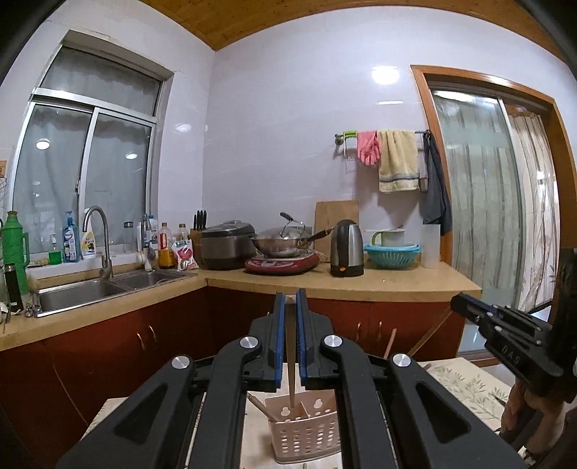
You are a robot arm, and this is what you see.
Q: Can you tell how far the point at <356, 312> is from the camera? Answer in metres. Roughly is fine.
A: about 0.71 m
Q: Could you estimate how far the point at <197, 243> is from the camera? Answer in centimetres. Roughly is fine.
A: about 122 cm
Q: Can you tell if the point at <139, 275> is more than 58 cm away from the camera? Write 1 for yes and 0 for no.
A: 1
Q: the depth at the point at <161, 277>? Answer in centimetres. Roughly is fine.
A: about 92 cm
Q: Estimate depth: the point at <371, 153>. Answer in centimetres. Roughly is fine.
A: about 105 cm
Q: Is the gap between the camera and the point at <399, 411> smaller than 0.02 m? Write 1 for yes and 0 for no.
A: 0
